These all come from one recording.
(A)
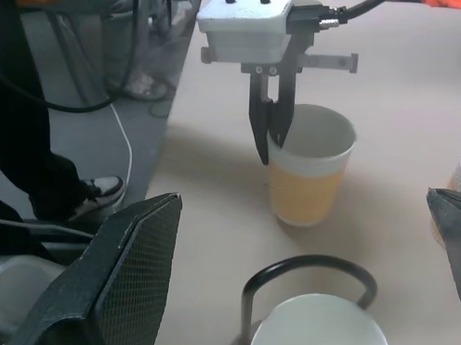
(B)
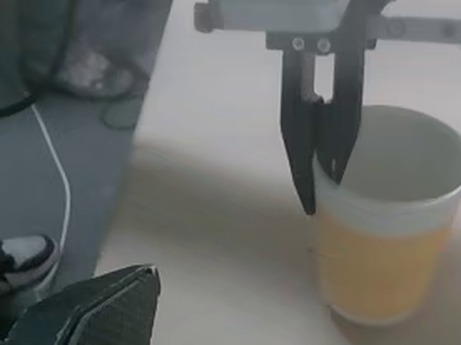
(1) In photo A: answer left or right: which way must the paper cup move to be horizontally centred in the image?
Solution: left
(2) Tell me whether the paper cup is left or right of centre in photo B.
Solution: right
